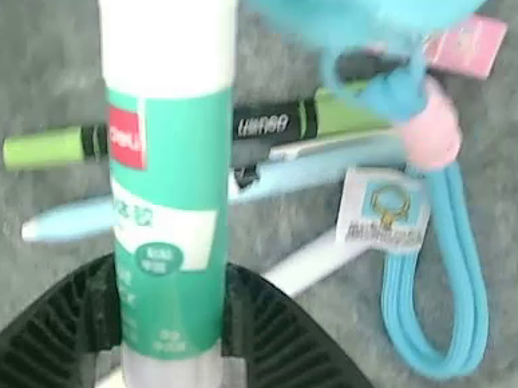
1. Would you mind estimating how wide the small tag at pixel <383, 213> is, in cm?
3.2 cm
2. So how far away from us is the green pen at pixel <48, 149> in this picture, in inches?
7.8 in
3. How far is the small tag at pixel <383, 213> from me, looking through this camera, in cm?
21.5 cm
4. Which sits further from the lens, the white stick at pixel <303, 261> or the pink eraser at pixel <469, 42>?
the white stick
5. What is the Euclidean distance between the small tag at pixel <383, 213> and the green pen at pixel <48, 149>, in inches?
4.6 in
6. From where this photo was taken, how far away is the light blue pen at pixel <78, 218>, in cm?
21.0 cm
